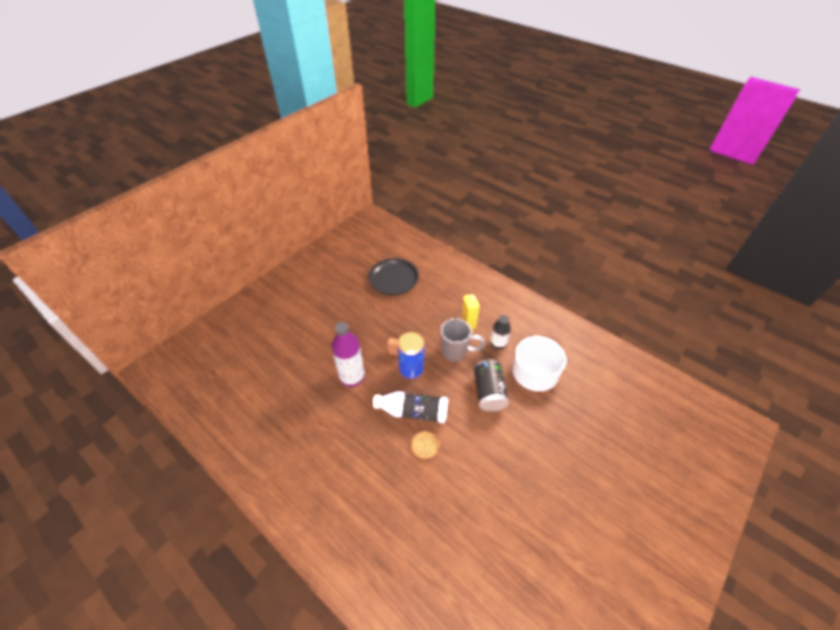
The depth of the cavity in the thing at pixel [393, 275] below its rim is 1.4 cm.
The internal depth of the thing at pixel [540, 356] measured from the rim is 6.5 cm.
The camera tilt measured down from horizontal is 50°.
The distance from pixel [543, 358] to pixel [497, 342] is 13.5 cm.
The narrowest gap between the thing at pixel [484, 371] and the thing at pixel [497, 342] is 8.2 cm.
